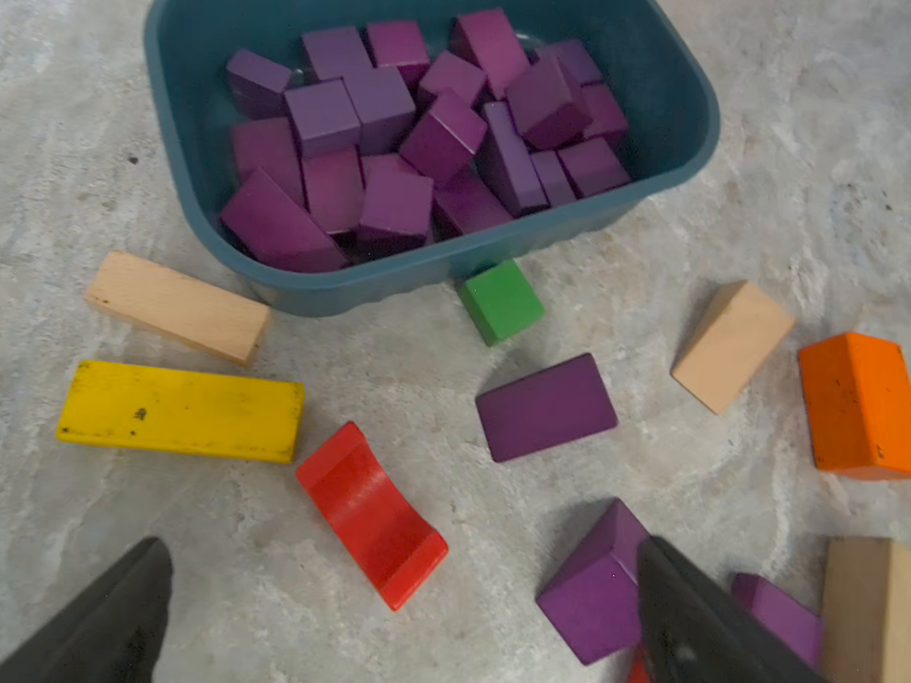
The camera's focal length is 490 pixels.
### Measured only along the gripper's pointing direction, how far away from the fingertips is the purple brick located at (x=588, y=589)?
5.5 centimeters.

### In this wrist-cam shot, is the purple brick located at (x=588, y=589) on the left or the right side of the fingers?
Right.

### State the up/down offset of the purple brick located at (x=588, y=589) from the gripper's pointing line in the gripper frame.
Down: 9.8 centimeters.

